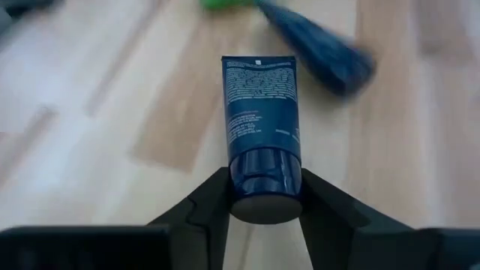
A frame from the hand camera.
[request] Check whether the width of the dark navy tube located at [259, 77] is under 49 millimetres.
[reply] Yep
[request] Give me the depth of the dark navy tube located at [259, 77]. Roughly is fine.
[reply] 117 millimetres
